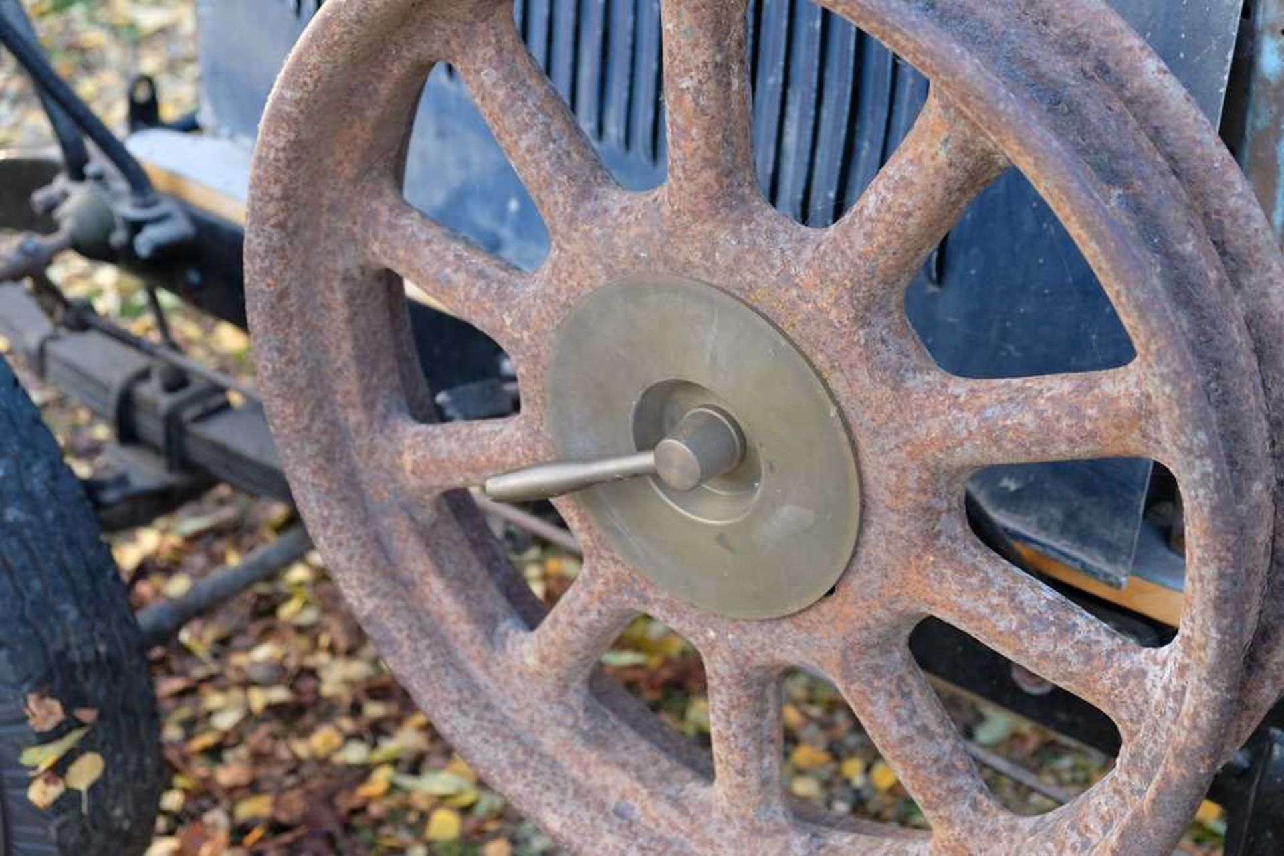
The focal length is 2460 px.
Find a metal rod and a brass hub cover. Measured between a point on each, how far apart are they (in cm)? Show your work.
Metal rod: pixel (667, 463), depth: about 120.0 cm
Brass hub cover: pixel (738, 509), depth: about 122.9 cm
Difference in the image plane: about 4.3 cm
Depth difference = 122.9 - 120.0 = 2.9 cm
Distance = sqrt(difference in the image plane^2 + depth difference^2) = sqrt(4.3^2 + 2.9^2) = 5.2 cm
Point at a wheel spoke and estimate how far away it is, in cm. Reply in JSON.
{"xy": [1031, 418], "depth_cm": 108.9}
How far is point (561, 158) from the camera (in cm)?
122.3
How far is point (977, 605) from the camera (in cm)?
115.5
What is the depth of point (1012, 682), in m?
1.37
